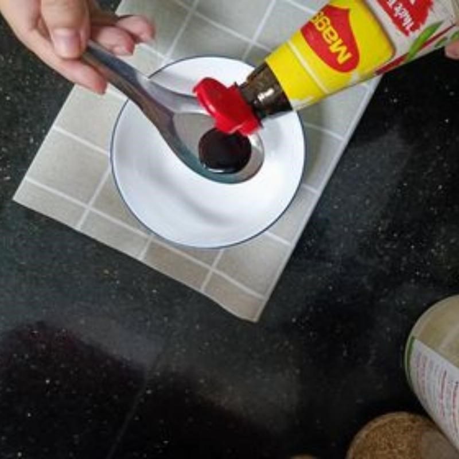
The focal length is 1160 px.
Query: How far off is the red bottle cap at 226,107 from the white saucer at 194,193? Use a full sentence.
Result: The real-world distance between the white saucer at 194,193 and the red bottle cap at 226,107 is approximately 0.124 m.
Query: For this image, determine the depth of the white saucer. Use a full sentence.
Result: The range from the camera to the white saucer is 0.747 m.
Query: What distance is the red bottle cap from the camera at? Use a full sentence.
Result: From the viewpoint of this photo, the red bottle cap is 0.633 m away.
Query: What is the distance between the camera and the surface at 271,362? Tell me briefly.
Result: The depth of the surface at 271,362 is 0.771 m.
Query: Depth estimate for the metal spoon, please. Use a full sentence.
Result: From where the picture was taken, the metal spoon is about 0.712 m away.
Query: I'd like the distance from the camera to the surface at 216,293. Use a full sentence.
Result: The distance between the lens and the surface at 216,293 is 0.761 m.
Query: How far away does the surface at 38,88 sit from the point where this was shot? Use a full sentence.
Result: In camera coordinates, the surface at 38,88 has a depth of 0.766 m.
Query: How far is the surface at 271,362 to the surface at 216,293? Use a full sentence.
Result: The 3D distance between the surface at 271,362 and the surface at 216,293 comes to 0.060 m.
